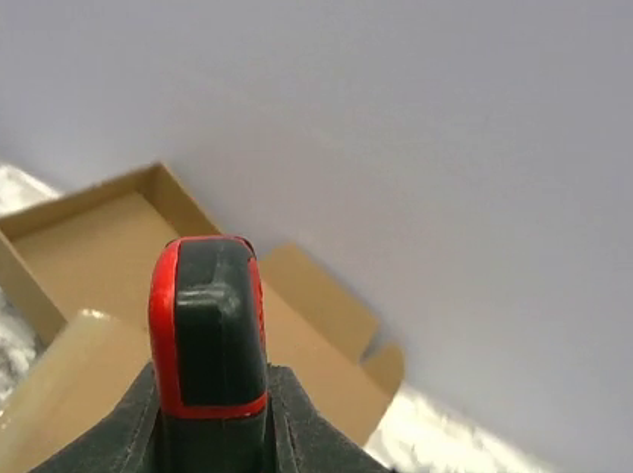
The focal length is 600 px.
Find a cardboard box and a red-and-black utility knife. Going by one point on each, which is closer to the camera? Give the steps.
Cardboard box: pixel (76, 252), depth ≈ 68.8 cm
Red-and-black utility knife: pixel (205, 290), depth ≈ 8.8 cm
Compare the depths: 8.8 < 68.8
Closer: red-and-black utility knife
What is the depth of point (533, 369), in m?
0.67
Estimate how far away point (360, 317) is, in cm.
73.0
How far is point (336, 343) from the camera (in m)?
0.73
